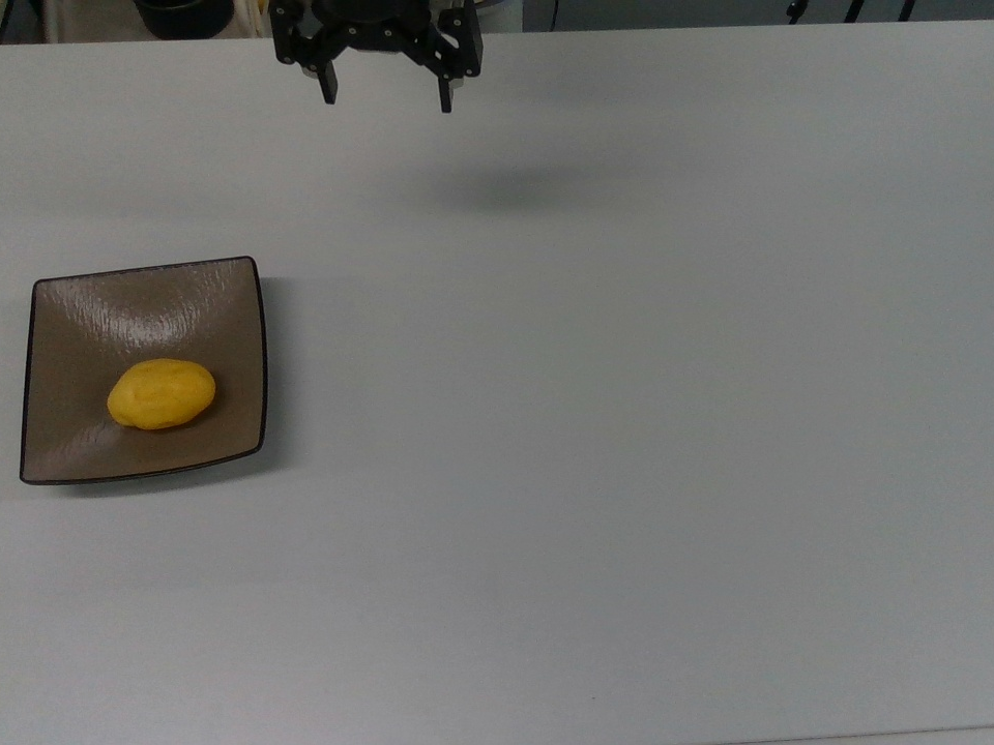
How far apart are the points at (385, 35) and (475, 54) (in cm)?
7.3
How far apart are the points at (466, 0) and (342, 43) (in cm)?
9.5
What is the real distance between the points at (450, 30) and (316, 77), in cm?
12.5
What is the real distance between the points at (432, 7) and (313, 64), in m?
0.108
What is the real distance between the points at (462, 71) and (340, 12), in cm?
10.6
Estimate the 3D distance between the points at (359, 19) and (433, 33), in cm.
8.1
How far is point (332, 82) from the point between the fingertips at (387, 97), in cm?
4.4
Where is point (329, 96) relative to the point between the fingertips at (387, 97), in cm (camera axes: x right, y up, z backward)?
-4.4, -0.2, 1.0
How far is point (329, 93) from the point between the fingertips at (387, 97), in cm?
4.5
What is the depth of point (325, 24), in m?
0.656
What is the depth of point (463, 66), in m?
0.682
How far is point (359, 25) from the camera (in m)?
0.654
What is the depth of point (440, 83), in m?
0.701
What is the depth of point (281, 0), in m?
0.641
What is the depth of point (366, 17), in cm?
61.3
